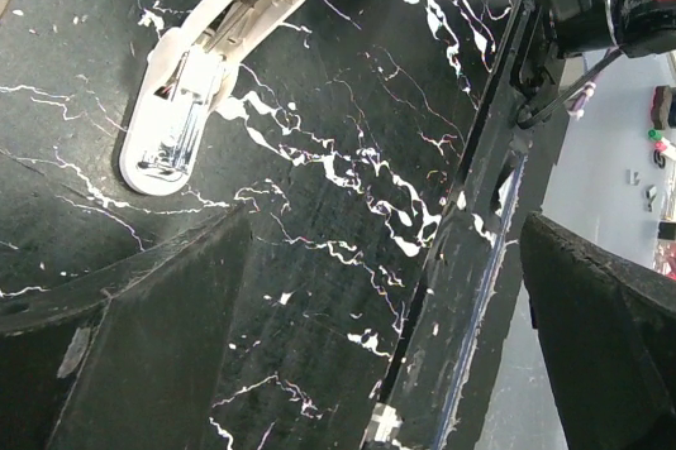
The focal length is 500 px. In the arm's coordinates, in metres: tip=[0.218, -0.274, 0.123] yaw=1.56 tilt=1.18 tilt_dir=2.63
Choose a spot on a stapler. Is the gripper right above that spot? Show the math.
Stapler: at (193, 63)
Going straight down, the gripper lands at: (199, 211)
Error right in the image ≈ -0.017 m
Error up in the image ≈ 0.060 m
Image right, in the arm's axes = (cos(yaw), sin(yaw)) = (cos(1.56), sin(1.56)) = (0.011, 1.000)
Image up, in the arm's axes = (-sin(yaw), cos(yaw)) = (-1.000, 0.011)
Move = error right · image right + error up · image up = -0.017 · (0.011, 1.000) + 0.060 · (-1.000, 0.011) = (-0.060, -0.016) m
New position = tip + move = (0.218, -0.274) + (-0.060, -0.016) = (0.158, -0.290) m
Distance to move = √((-0.060)² + (-0.016)²) = 0.062 m
Lined up (within 0.02 m)? 0.062 ≥ 0.02, so no
